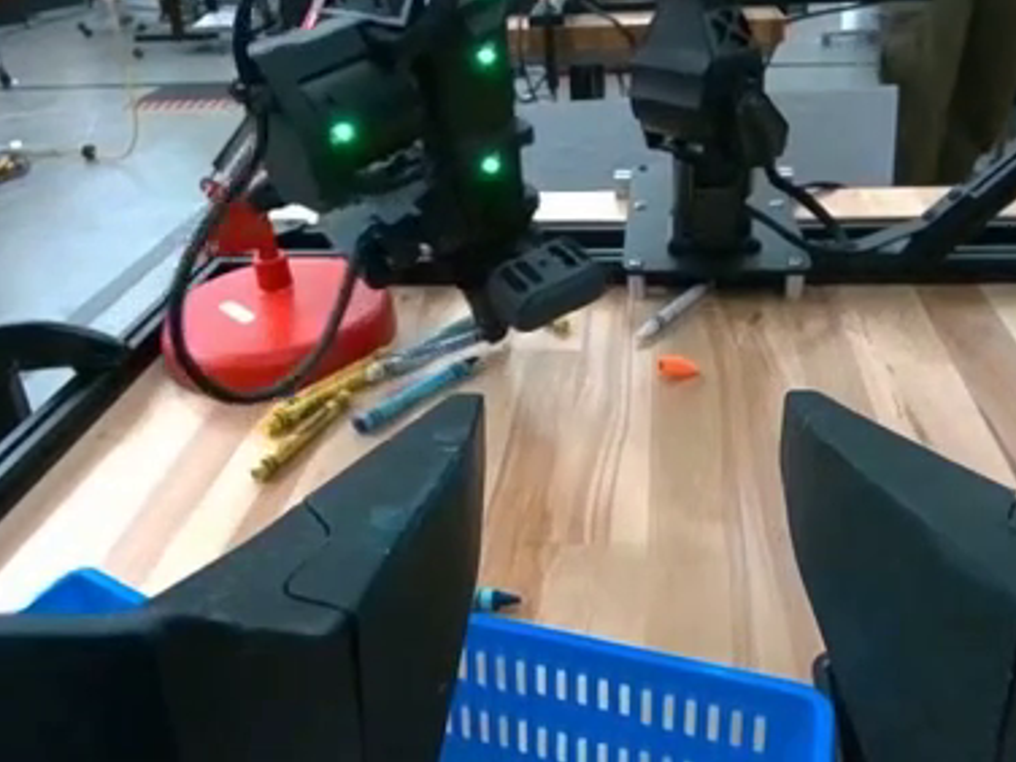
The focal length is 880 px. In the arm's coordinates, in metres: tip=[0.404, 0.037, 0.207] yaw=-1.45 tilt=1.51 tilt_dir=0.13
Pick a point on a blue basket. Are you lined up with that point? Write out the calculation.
Blue basket: pixel (568, 698)
Where the gripper would land, going straight down: below the image
Offset right in the image: about -0.019 m
Offset up in the image: about 0.116 m
Image right, in the arm's axes = (cos(yaw), sin(yaw)) = (cos(-1.45), sin(-1.45)) = (0.121, -0.993)
Image up, in the arm's axes = (-sin(yaw), cos(yaw)) = (0.993, 0.121)
Move = offset right * image right + offset up * image up = -0.019 * (0.121, -0.993) + 0.116 * (0.993, 0.121) = (0.113, 0.033) m
Target = tip + move = (0.404, 0.037) + (0.113, 0.033) = (0.517, 0.070) m
Length of the move = sqrt(0.113^2 + 0.033^2) = 0.118 m
Lined up (within 0.02 m)? 0.118 >= 0.02, so no
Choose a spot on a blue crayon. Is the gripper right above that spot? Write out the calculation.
Blue crayon: pixel (460, 371)
Where the gripper would land, going straight down: below the image
Offset right in the image: about -0.084 m
Offset up in the image: about 0.375 m
Image right, in the arm's axes = (cos(yaw), sin(yaw)) = (cos(-1.45), sin(-1.45)) = (0.121, -0.993)
Image up, in the arm's axes = (-sin(yaw), cos(yaw)) = (0.993, 0.121)
Move = offset right * image right + offset up * image up = -0.084 * (0.121, -0.993) + 0.375 * (0.993, 0.121) = (0.362, 0.129) m
Target = tip + move = (0.404, 0.037) + (0.362, 0.129) = (0.766, 0.166) m
Length of the move = sqrt(0.362^2 + 0.129^2) = 0.384 m
Lined up (within 0.02 m)? 0.384 >= 0.02, so no
